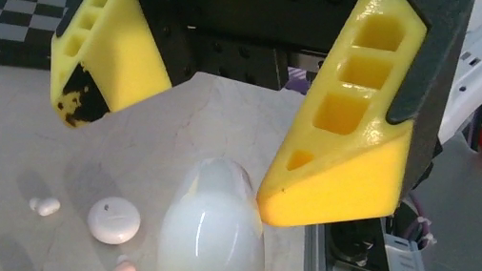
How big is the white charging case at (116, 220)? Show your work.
Physical size ≈ 4.7 cm
Edges: (88, 220), (139, 220)
Size in pixels = 139 - 88 = 51 px
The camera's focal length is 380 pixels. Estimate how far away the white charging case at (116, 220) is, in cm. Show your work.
Depth = focal length · physical size / size in pixels = 380 · 4.7 / 51 = 35.0 cm
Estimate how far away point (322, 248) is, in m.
0.414
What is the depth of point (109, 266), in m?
0.338
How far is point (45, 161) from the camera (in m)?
0.406
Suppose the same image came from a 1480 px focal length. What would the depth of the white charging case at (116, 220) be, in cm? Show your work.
Depth = focal length · physical size / size in pixels = 1480 · 4.7 / 51 = 136.4 cm
